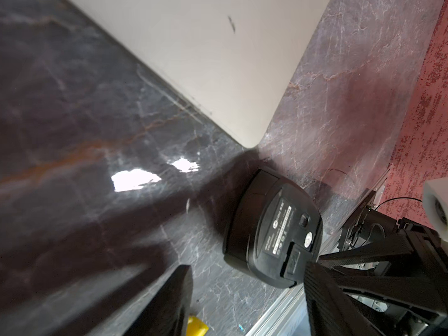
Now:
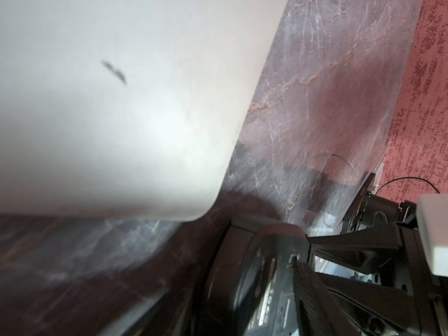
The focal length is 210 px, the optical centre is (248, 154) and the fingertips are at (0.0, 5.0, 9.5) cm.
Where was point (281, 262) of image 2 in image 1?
[295, 215]
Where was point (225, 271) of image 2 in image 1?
[254, 197]
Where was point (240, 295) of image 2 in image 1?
[262, 220]
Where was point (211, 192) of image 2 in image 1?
[263, 124]
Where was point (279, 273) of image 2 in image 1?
[292, 222]
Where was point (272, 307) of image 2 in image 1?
[285, 246]
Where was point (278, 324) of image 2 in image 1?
[289, 267]
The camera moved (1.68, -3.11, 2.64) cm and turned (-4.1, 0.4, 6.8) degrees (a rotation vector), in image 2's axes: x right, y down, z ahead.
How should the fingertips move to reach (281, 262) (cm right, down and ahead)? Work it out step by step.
Same point in image 1: (295, 215)
Lens distortion: small
With the camera's turn undone = (295, 215) rotated by (4.1, -0.4, -6.8) degrees = (299, 193)
Disparity in y = 193 − 262 = -69 px
Pixels from centre = 193 − 154 = 39 px
Depth = (focal length × move down − pixels from centre × move ahead) ÷ disparity = (210 × (-3.11) − 39 × 2.64) ÷ (-69) = (-653.1 − 102.96) ÷ (-69) = -756.06 ÷ (-69) = 11.0 cm
Right of the camera ≈ 1.7 cm
Down from the camera ≈ 5.3 cm
Offset = (right, down, depth) − fingertips = (1.7, 5.3, 11.0) − (0.0, 5.0, 9.5) = (1.7, 0.3, 1.5) cm
Between the fingers? maybe
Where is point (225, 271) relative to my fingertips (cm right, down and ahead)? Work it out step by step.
Same point in image 1: (254, 197)
Lens distortion: small
With the camera's turn undone = (254, 197) rotated by (4.1, -0.4, -6.8) degrees = (257, 181)
Disparity in y = 181 − 271 = -90 px
Pixels from centre = 181 − 154 = 27 px
Depth = (focal length × move down − pixels from centre × move ahead) ÷ disparity = (210 × (-3.11) − 27 × 2.64) ÷ (-90) = (-653.1 − 71.28) ÷ (-90) = -724.38 ÷ (-90) = 8.0 cm
Right of the camera ≈ -0.9 cm
Down from the camera ≈ 4.2 cm
Offset = (right, down, depth) − fingertips = (-0.9, 4.2, 8.0) − (0.0, 5.0, 9.5) = (-0.9, -0.8, -1.5) cm
Between the fingers? maybe
